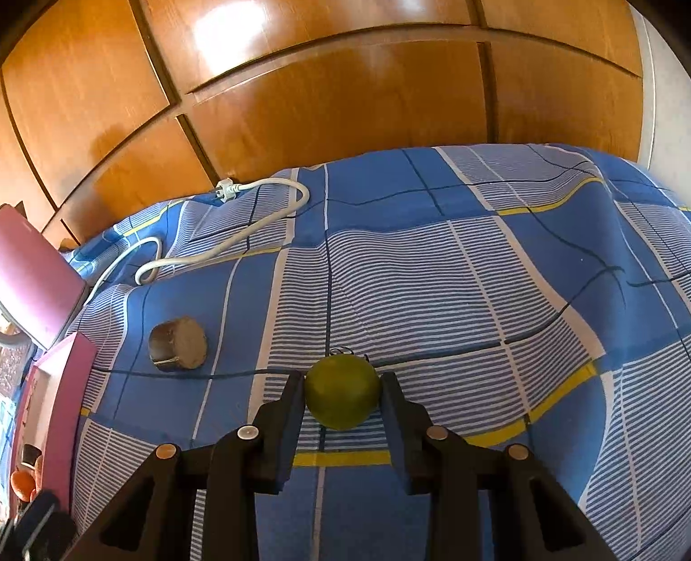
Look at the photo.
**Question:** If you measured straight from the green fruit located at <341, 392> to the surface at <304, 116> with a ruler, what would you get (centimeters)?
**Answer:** 32.0 cm

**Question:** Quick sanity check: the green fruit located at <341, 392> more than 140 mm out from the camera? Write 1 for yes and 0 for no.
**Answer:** 0

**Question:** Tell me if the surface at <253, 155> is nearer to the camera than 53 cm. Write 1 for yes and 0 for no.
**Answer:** 1

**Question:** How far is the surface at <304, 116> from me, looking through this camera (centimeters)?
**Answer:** 29.7 cm

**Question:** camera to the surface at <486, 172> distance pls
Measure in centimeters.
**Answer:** 23.9 cm

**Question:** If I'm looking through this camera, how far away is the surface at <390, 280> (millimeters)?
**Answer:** 171 mm

